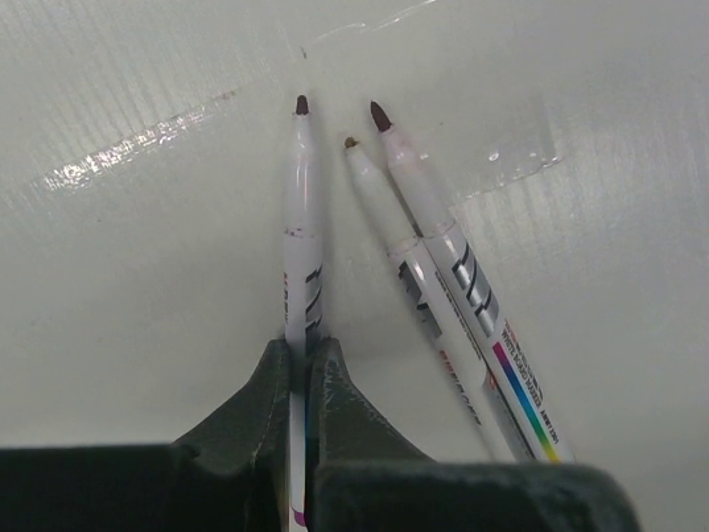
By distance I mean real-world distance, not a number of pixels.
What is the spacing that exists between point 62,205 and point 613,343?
15.8cm

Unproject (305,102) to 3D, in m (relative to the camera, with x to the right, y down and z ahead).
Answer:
(-0.012, -0.038, 0.120)

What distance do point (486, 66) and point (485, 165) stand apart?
0.02 metres

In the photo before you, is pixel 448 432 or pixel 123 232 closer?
pixel 123 232

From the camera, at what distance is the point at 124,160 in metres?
0.12

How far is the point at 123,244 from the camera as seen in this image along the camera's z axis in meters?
0.13

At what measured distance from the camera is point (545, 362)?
0.15 m

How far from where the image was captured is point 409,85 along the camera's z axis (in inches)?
4.79

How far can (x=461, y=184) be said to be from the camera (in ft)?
0.43

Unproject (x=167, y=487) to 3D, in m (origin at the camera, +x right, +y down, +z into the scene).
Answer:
(-0.012, 0.014, 0.032)

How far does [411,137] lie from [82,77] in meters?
0.08

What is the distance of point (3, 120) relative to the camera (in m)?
0.12

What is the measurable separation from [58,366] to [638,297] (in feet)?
0.55

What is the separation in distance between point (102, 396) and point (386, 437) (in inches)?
4.20

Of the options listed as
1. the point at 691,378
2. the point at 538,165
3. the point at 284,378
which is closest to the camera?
the point at 284,378

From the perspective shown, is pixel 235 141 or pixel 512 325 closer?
pixel 235 141

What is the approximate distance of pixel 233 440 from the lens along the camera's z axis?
78mm

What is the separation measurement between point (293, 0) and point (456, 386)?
11.2cm

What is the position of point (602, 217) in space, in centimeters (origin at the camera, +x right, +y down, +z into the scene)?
(6.6, -1.3, 13.8)

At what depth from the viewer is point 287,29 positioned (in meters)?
0.12

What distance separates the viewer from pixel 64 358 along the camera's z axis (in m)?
0.14

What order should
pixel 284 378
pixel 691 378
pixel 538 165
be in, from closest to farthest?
pixel 284 378 < pixel 538 165 < pixel 691 378

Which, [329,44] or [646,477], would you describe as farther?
[646,477]
